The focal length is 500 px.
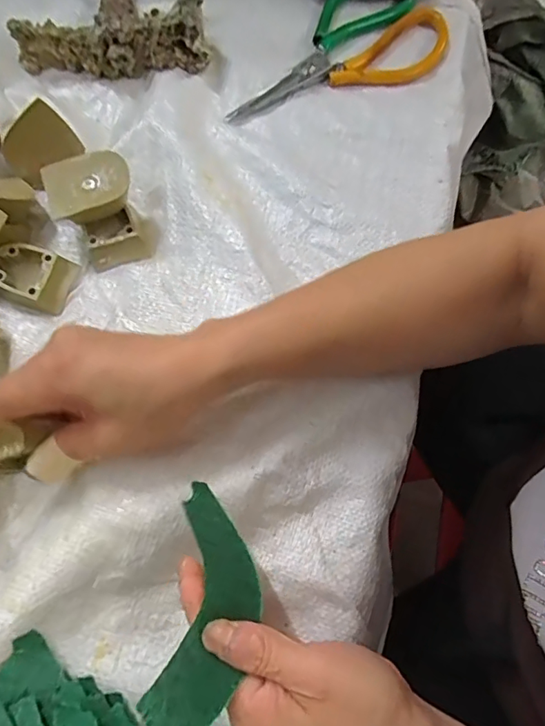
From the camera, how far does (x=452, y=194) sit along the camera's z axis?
385 mm

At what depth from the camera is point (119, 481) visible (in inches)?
11.53

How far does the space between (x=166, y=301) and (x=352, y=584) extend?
0.225 metres

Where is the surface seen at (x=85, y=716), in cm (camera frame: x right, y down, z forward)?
(-9.5, 18.1, 25.0)

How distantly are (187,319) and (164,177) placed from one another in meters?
0.112

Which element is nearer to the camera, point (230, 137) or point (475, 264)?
point (475, 264)

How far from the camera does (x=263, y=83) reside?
425 millimetres

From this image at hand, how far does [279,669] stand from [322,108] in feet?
1.294

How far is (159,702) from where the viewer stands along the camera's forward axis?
19.2 centimetres

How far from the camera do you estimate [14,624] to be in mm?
268

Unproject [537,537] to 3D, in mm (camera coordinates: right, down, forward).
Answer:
(161, 106, 283)

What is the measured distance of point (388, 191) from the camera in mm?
381

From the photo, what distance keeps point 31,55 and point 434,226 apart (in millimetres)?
348

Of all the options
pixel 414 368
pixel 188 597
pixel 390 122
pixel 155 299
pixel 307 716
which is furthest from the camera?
pixel 390 122

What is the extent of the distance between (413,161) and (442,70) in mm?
98

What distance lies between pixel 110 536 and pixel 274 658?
0.119 metres

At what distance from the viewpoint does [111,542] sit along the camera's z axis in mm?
280

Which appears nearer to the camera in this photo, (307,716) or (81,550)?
(307,716)

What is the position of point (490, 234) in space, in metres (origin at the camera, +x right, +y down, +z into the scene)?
(0.119, -0.069, 0.268)

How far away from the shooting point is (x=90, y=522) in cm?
28.2

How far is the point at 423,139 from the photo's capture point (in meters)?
0.396

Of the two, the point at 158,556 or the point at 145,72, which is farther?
the point at 145,72

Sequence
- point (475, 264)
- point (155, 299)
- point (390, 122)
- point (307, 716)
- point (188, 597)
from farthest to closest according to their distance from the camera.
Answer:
point (390, 122)
point (155, 299)
point (475, 264)
point (188, 597)
point (307, 716)
